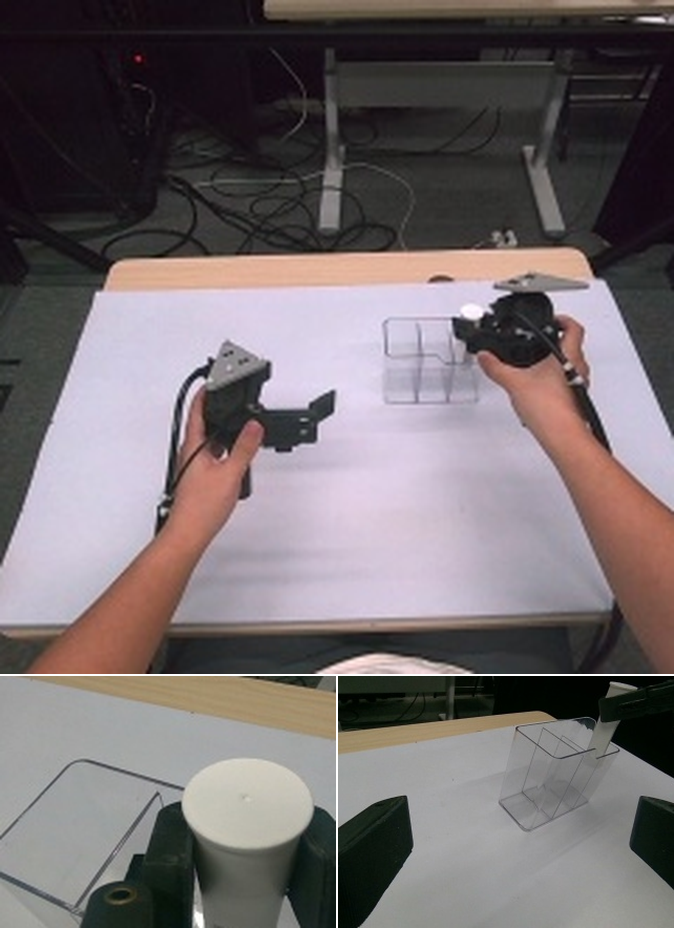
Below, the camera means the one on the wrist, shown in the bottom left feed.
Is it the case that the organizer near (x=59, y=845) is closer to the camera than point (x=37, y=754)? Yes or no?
yes
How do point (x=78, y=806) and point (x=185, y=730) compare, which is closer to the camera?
Point (x=78, y=806) is closer.
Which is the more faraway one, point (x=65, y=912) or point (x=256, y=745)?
Point (x=256, y=745), it's more distant.
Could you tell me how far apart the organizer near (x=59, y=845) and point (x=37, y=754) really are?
It's about 19.6 cm.
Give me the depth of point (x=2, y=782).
The depth is 33.8 cm.
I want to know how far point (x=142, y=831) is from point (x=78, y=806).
I get 4.0 cm.
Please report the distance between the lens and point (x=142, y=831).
Roughly 16.0 cm from the viewpoint.
